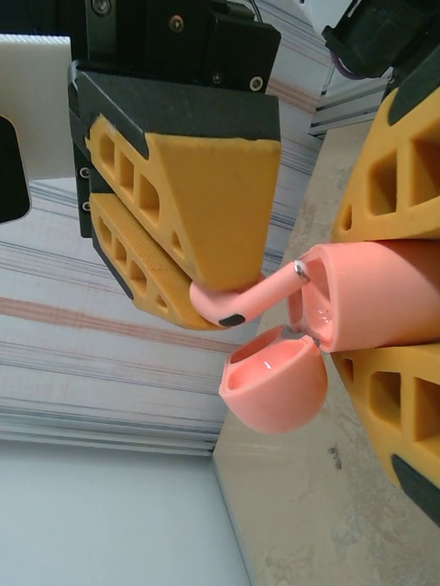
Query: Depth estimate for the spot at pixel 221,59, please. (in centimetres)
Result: 11.9 centimeters.
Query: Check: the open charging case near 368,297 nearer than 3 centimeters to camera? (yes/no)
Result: No.
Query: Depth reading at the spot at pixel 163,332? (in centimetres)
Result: 75.7 centimeters.
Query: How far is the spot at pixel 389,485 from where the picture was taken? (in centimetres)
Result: 36.4 centimeters.
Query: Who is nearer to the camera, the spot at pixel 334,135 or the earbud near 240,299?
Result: The earbud near 240,299.
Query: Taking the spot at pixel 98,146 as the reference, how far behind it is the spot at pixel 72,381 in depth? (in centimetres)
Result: 63.5 centimeters.
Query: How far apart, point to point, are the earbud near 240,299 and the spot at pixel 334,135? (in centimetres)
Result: 62.7 centimeters.
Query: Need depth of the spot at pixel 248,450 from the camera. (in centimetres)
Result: 65.0 centimeters.
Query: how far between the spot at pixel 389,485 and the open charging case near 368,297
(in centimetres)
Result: 39.1 centimeters.
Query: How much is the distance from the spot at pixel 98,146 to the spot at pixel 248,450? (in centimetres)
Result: 64.2 centimeters.
